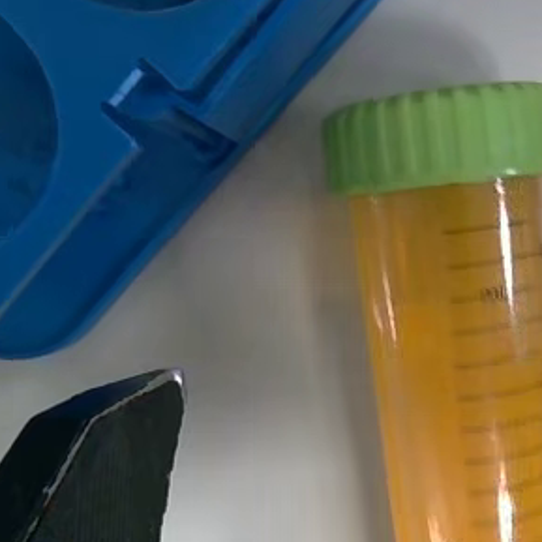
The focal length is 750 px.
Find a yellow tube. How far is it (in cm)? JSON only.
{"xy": [477, 499], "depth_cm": 11.2}
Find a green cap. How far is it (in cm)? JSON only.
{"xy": [443, 134], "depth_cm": 10.2}
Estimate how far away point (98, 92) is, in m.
0.079
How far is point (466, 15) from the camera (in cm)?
11.4
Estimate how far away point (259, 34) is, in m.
0.084
